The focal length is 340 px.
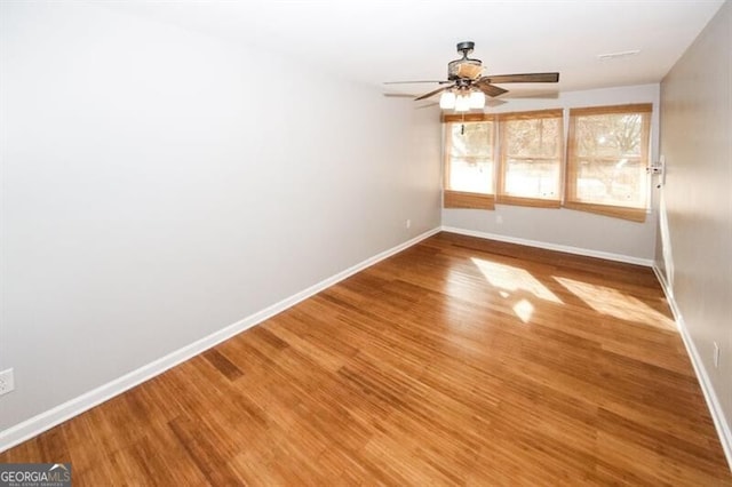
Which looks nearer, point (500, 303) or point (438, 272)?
point (500, 303)

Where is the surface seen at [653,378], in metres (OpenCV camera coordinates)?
(1.97, 0.93, 2.32)

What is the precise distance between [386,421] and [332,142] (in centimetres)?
271

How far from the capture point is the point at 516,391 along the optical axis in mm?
2227

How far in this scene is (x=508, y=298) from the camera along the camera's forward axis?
11.7 ft

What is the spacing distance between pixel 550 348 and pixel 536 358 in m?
0.22

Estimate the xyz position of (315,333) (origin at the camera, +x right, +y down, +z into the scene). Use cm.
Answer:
(-44, 78, 295)

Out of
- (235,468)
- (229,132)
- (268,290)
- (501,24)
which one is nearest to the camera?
(235,468)

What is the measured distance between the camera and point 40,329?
191cm

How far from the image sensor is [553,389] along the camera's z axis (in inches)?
88.4

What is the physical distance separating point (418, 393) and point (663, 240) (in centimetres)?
345

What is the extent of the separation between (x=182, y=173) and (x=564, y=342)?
3.24 m

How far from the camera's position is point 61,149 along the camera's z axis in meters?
1.86

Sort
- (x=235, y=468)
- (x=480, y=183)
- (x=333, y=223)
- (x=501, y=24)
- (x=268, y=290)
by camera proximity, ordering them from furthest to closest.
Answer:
(x=480, y=183) > (x=333, y=223) > (x=268, y=290) > (x=501, y=24) > (x=235, y=468)

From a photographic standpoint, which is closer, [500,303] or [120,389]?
[120,389]

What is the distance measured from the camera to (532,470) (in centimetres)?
167

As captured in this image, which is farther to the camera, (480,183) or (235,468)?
(480,183)

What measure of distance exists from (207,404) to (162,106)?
6.42 ft

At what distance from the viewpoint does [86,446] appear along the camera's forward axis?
1.85 metres

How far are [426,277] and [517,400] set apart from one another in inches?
82.5

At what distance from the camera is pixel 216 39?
8.07 feet

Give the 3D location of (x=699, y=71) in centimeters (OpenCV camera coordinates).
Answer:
(238, -123, 242)

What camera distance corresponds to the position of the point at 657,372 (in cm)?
238
